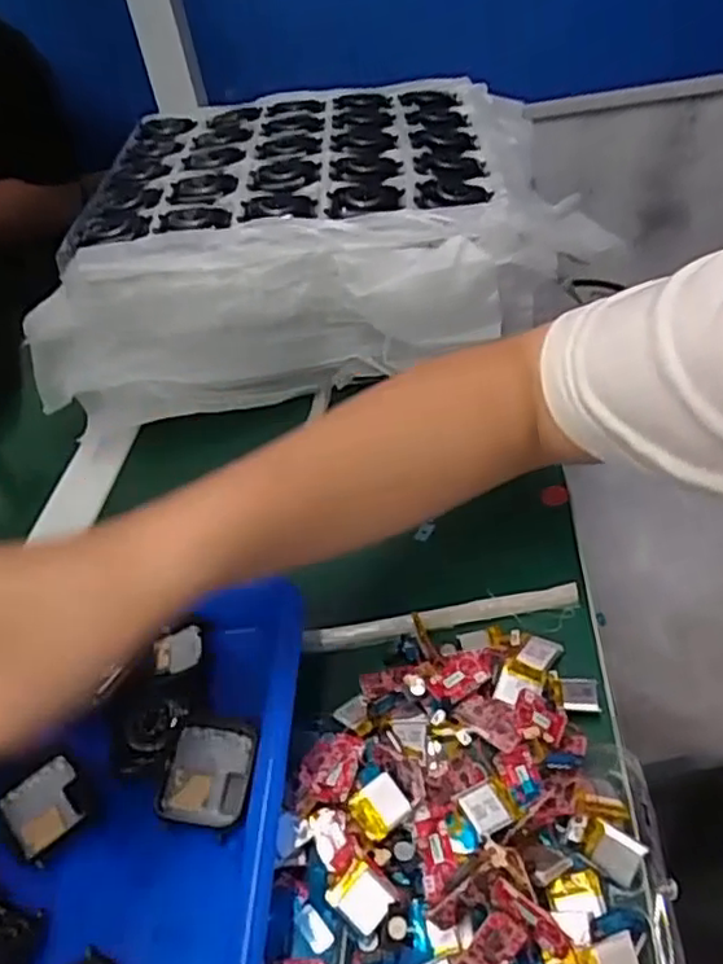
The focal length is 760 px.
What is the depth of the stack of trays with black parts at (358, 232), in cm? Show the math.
Edges: (27, 343), (615, 235)
Actual span ≈ 43.0 cm
Span in pixels = sqrt((615 - 27)^2 + (343 - 235)^2) = 598 px
Distance from the camera = focal length * actual span / span in pixels = 760 * 43.0 / 598 = 54.6 cm
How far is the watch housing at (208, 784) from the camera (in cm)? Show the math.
Edges: (219, 722), (197, 828)
Actual span ≈ 4.5 cm
Span in pixels = sqrt((219 - 197)^2 + (828 - 722)^2) = 108 px
Distance from the camera = focal length * actual span / span in pixels = 760 * 4.5 / 108 = 31.7 cm
